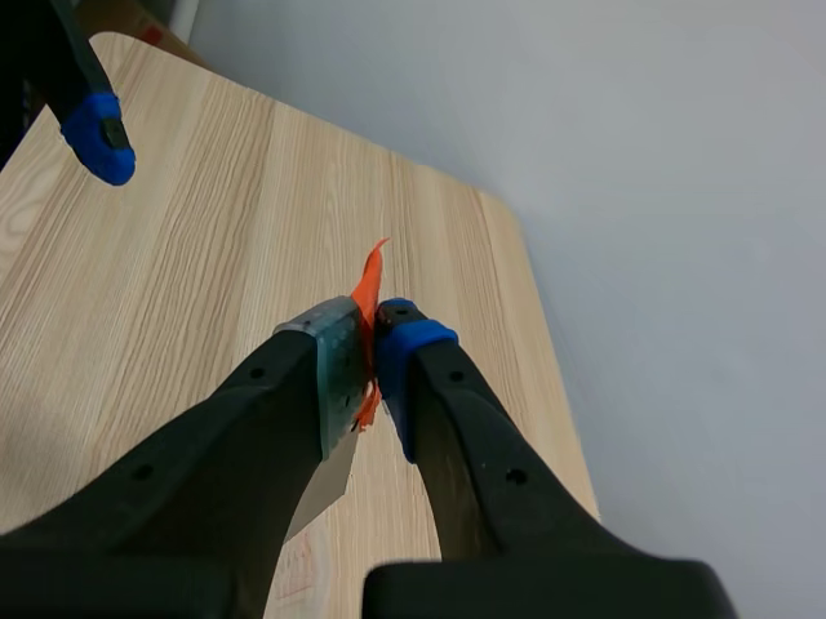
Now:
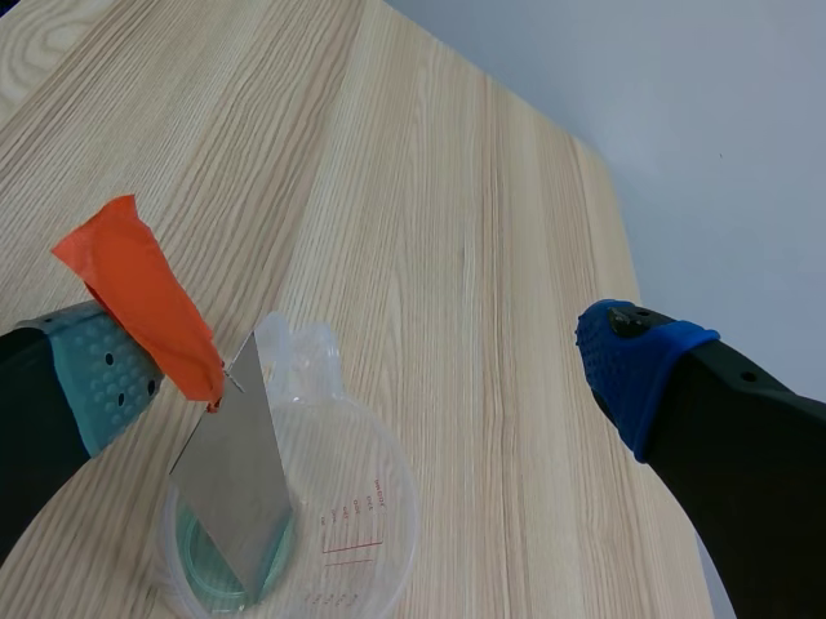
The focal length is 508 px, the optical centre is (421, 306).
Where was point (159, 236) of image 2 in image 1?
[122, 371]
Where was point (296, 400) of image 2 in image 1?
hidden
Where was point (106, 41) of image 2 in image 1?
[57, 215]
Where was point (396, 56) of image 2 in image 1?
[306, 157]
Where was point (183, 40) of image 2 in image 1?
[120, 196]
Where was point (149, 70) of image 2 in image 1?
[95, 231]
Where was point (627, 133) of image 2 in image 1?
[523, 181]
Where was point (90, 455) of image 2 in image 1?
on the gripper
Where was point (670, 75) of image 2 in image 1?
[547, 131]
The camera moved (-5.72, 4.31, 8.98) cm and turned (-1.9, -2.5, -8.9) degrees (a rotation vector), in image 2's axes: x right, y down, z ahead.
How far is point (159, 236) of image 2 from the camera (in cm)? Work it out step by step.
Match in image 1: (122, 371)
Lens distortion: small
Without the rotation = (122, 371) rotated by (1.9, 2.5, 8.9) degrees = (147, 309)
Disparity in y = 309 - 236 = 73 px
Pixels from centre = 309 - 306 = 3 px
Depth = (focal length × move down - pixels from centre × move ahead) / disparity = (508 × 4.31 - 3 × 8.98) / 73 = (2189.48 - 26.94) / 73 = 2162.54 / 73 = 29.6 cm
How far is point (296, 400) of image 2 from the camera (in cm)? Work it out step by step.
Match in image 1: hidden, so can't triangulate
Depth ≈ 20.7 cm
